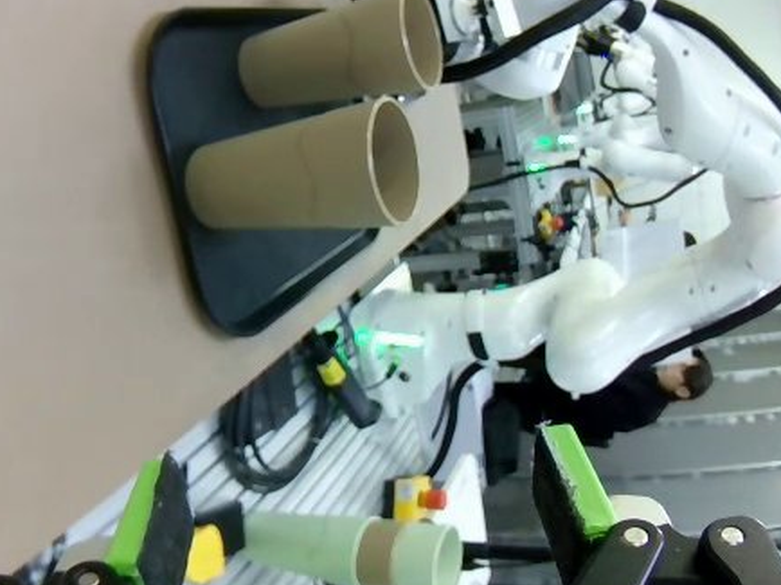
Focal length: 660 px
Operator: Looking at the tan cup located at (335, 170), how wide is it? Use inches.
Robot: 3in
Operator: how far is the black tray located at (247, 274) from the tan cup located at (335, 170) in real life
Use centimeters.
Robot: 17cm
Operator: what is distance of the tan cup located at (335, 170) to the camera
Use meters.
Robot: 0.41m
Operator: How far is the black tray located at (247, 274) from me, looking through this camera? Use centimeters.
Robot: 54cm
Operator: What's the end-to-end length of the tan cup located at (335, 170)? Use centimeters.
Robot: 17cm
